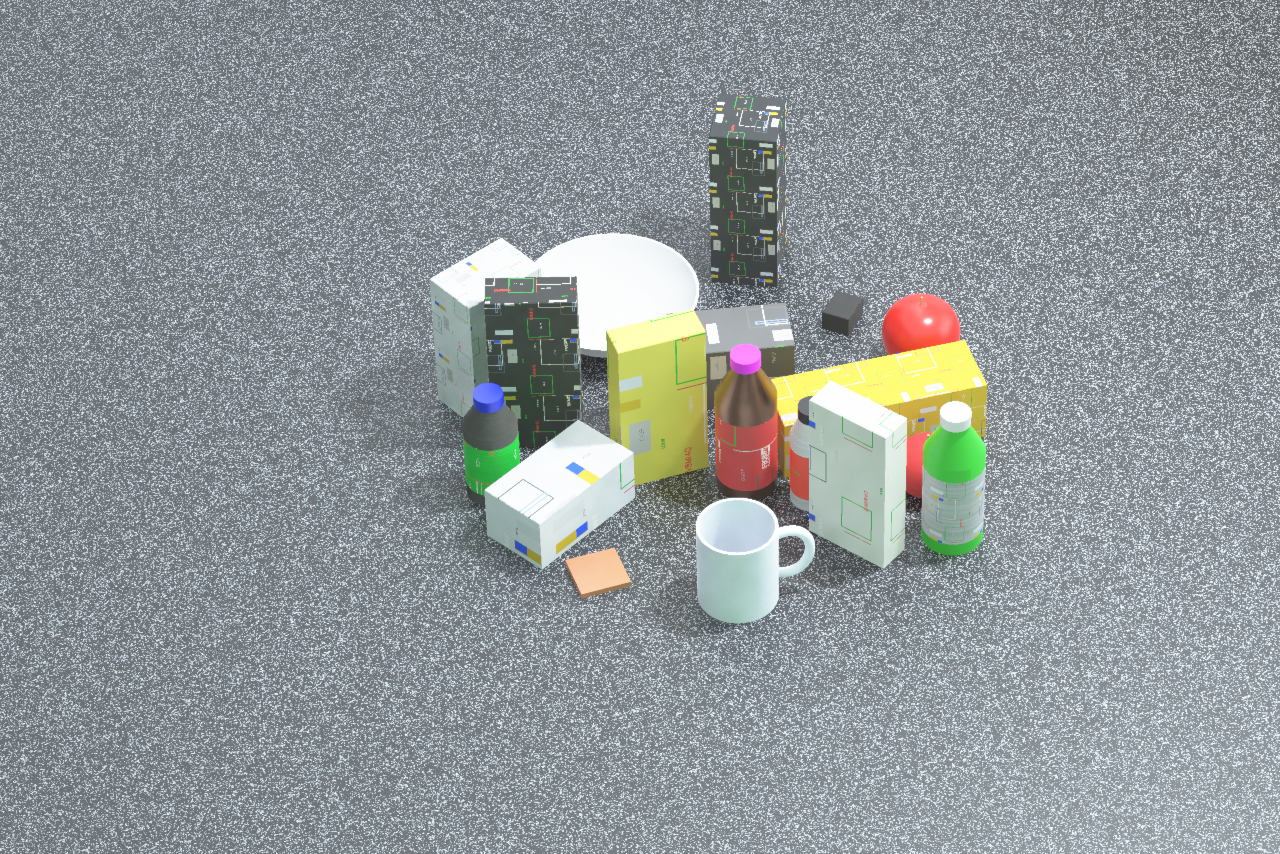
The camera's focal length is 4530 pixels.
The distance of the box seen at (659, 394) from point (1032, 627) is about 0.4 m.
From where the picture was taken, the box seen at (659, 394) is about 4.5 m away.
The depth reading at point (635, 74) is 5.0 m.
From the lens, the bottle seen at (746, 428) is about 4.4 m away.
